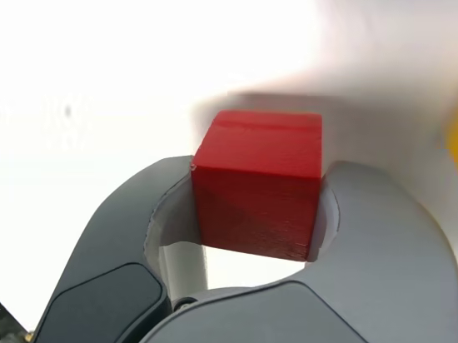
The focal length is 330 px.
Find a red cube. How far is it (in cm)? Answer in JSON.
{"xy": [259, 180], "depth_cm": 9.9}
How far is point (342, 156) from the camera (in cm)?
15.2
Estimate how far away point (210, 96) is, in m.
0.15
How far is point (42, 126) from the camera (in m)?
0.20
